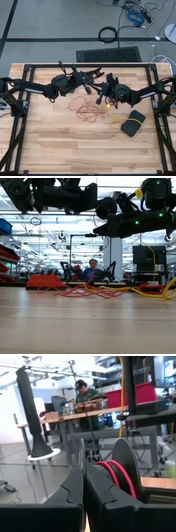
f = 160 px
Q1. Which one is less deep in the scene, the spot at (49, 482) or the spot at (58, 376)? Reply in plain English.
A1. The spot at (49, 482) is nearer.

Q2. Kindly provide the distance between the spot at (51, 470) and the spot at (8, 423). Reply in plain English.
A2. 10.4 feet

Q3. Distance between the spot at (7, 400) and the spot at (58, 376) please
Reply in plain English.
A3. The distance is about 6.3 feet.

Q4. Say the depth of the spot at (8, 423). Reply in plain English.
A4. About 17.0 feet.

Q5. Depth of the spot at (51, 470) from the viewer? Reply in plain English.
A5. About 10.2 feet from the camera.

Q6. What distance separates the spot at (51, 485) from the camera? Reply in plain English.
A6. The spot at (51, 485) sits about 8.1 feet away.

Q7. Find the depth of the spot at (166, 463). Reply in plain English.
A7. Approximately 6.8 feet.

Q8. How far is the spot at (51, 485) to the spot at (166, 463)? Reply in plain English.
A8. 5.4 feet

